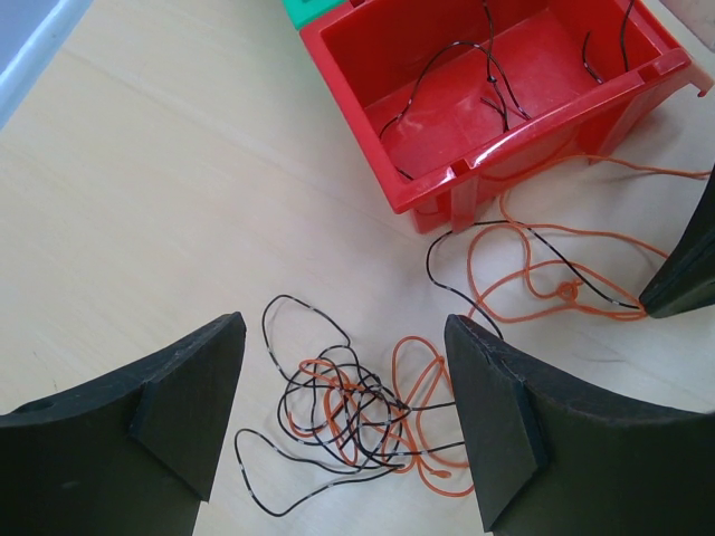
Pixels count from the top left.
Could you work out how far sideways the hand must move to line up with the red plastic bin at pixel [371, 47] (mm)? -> Maybe 13 mm to the right.
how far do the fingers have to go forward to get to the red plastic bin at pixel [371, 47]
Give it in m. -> 0.179 m from the fingertips.
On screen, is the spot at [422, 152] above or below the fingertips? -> In the photo, the spot at [422, 152] is above the fingertips.
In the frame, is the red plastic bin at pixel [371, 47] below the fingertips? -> No.
